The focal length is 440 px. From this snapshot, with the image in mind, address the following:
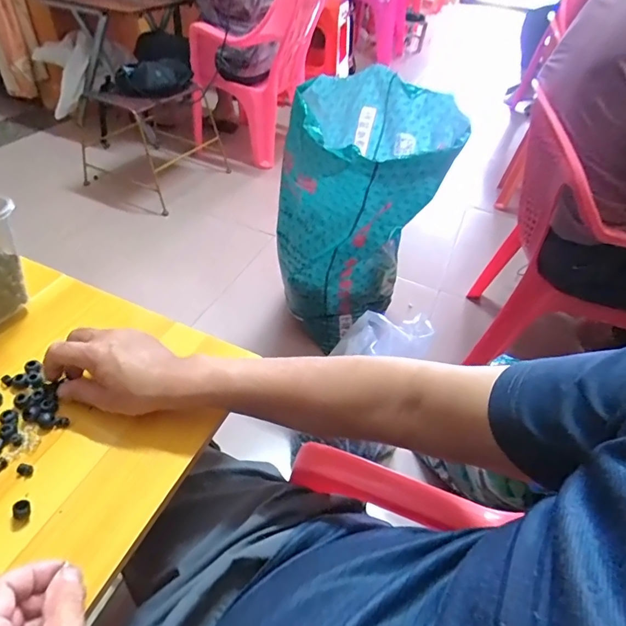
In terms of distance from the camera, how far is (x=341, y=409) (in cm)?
38.9

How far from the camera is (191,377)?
0.41 meters

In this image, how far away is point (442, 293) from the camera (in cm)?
134.9

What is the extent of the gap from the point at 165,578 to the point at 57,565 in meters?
0.13

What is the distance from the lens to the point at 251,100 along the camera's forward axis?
1679mm

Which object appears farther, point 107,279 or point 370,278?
point 107,279

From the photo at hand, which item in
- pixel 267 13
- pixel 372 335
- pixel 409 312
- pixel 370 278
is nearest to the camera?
pixel 372 335

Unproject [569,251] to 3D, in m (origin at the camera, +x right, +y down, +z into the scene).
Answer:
(0.519, -0.125, 0.887)

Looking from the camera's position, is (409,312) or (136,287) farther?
(136,287)

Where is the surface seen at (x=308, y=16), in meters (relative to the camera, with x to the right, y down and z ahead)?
(-0.017, -1.052, 1.558)

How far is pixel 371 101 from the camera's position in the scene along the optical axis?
93.6cm

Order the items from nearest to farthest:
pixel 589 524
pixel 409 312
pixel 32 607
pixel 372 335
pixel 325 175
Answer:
1. pixel 589 524
2. pixel 32 607
3. pixel 325 175
4. pixel 372 335
5. pixel 409 312

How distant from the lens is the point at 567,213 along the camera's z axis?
2.754ft

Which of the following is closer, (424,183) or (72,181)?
(424,183)

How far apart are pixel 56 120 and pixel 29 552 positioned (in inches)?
83.50

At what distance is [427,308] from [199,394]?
106.7cm

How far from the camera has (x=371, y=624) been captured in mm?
259

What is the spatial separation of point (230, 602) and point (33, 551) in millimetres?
166

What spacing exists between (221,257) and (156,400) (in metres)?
1.26

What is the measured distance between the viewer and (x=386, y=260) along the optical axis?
3.525ft

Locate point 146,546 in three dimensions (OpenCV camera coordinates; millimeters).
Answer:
(-166, 233, 439)

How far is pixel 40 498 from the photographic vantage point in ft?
1.26

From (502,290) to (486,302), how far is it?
71 mm
